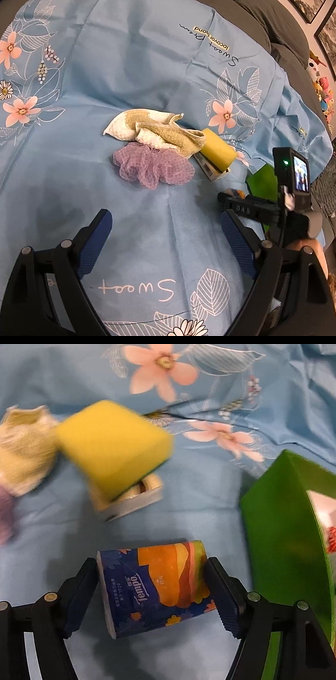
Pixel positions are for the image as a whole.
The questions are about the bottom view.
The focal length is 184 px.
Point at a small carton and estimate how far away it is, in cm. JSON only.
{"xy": [135, 499], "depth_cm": 13.8}
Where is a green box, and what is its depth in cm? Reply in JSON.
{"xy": [284, 526], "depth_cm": 9.7}
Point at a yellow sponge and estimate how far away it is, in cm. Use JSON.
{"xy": [111, 449], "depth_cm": 11.6}
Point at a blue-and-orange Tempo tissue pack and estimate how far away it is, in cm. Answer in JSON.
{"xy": [156, 589], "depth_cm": 9.8}
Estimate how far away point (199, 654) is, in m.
0.101
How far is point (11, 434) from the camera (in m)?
0.102
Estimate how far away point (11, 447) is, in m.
0.104
